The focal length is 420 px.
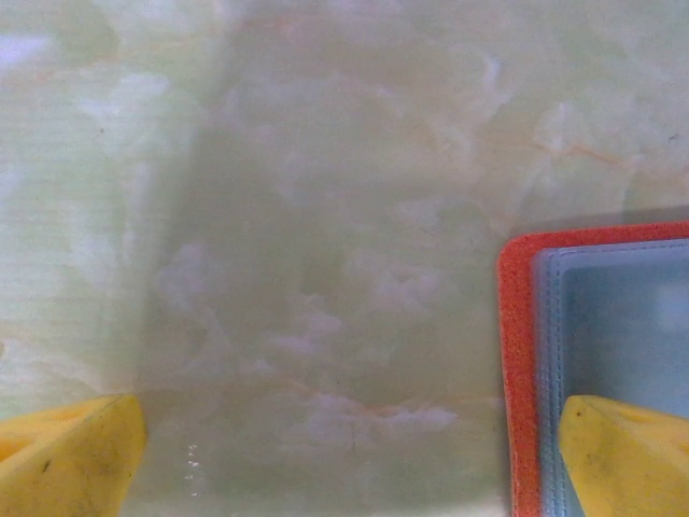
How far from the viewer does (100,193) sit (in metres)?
0.09

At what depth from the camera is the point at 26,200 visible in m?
0.09

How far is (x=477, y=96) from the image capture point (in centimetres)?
9.7

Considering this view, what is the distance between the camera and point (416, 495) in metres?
0.10

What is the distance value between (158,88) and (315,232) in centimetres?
4.6

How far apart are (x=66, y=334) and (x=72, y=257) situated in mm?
17

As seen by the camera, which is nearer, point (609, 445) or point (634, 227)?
point (609, 445)

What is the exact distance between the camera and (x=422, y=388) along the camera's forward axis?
3.92 inches

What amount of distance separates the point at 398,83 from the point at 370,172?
2.1 centimetres

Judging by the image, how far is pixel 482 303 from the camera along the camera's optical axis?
0.10 meters

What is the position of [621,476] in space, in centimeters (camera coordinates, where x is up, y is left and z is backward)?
(-3.8, -4.8, -7.3)

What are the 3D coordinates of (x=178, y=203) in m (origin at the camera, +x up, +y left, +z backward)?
(0.012, 0.037, -0.093)

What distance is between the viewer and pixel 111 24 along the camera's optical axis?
0.09 meters

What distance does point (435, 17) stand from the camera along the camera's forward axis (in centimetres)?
9.6

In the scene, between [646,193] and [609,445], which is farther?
[646,193]

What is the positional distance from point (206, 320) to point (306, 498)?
4.8 cm

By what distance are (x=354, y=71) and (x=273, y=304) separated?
0.06 metres

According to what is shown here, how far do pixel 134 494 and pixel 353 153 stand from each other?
0.09 metres

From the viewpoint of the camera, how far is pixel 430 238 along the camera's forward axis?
0.322ft

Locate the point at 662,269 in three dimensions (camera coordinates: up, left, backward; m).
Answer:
(-0.003, -0.072, -0.095)
